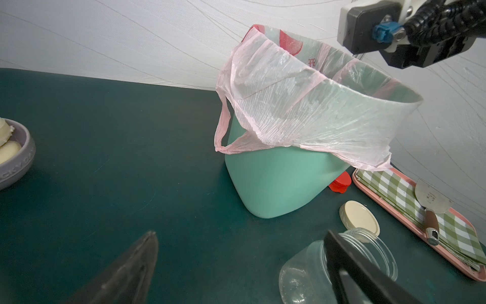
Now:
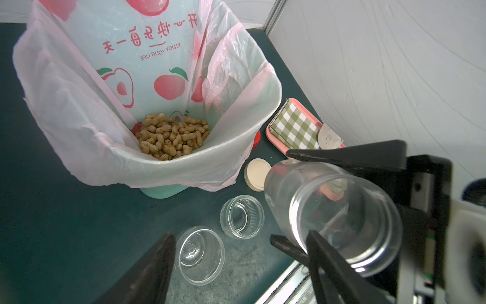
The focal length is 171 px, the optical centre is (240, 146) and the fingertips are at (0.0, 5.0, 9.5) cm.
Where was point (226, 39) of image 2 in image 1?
[344, 70]
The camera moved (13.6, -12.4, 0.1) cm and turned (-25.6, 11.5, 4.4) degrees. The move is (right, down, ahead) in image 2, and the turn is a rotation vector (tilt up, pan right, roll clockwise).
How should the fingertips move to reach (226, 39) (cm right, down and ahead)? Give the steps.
Same point in image 1: (344, 70)
Lens distortion: small
Without the rotation = (344, 70) rotated by (25.6, -11.5, -4.4) degrees = (320, -46)
Disparity in x = 320 − 226 = 94 px
Pixels from centre = 320 − 240 = 80 px
Depth = (focal length × move right − pixels from centre × move ahead) / disparity = (171 × 13.6 − 80 × 0.1) / 94 = (2325.6 − 8) / 94 = 2317.6 / 94 = 24.7 cm
Right of the camera ≈ -1.9 cm
Down from the camera ≈ -14.5 cm
From the fingertips = (right, down, depth) − fingertips = (-1.9, -14.5, 24.7) − (0.0, 5.0, 9.5) = (-1.9, -19.5, 15.2) cm
Would the fingertips close on that exact spot? no
